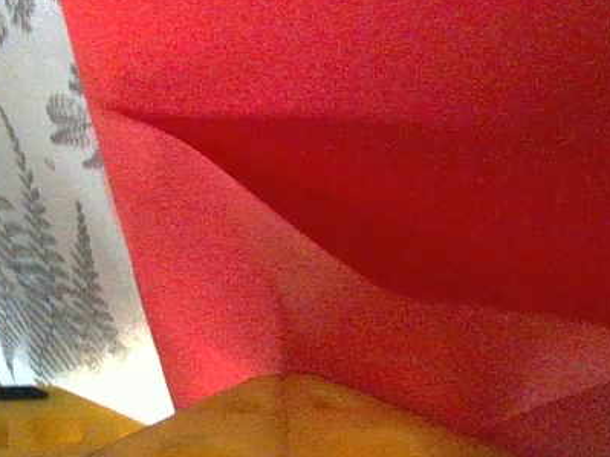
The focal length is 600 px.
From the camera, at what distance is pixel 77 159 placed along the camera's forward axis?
10.9cm

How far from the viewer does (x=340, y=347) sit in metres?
0.08

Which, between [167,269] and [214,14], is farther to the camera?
[167,269]

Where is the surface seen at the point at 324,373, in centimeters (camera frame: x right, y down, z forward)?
(0.3, 2.0, 8.7)

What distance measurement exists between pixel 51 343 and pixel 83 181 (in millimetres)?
67

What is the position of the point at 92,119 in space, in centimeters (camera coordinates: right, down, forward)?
(-3.6, -1.9, 9.9)

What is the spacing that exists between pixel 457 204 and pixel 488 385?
0.02 m

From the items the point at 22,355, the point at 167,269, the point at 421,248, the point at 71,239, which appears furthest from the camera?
the point at 22,355

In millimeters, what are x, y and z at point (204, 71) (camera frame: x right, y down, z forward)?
(-13, -21, 77)

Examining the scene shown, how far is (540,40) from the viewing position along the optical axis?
5.0 centimetres

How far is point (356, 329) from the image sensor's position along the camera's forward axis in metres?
0.08

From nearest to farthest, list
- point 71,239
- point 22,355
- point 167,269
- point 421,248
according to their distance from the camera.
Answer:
point 421,248 → point 167,269 → point 71,239 → point 22,355

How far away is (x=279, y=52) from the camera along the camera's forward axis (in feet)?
0.22

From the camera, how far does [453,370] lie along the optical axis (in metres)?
0.07

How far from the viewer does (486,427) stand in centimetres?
7.1

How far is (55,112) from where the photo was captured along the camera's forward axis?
0.11 m

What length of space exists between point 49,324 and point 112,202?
6.4 cm

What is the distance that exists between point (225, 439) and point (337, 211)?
0.098 ft

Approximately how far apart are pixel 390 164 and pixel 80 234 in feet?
0.26

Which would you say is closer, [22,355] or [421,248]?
[421,248]

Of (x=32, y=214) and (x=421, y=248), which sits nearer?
(x=421, y=248)

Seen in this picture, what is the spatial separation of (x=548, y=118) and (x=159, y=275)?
0.07 m

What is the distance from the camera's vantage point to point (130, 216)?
0.342ft
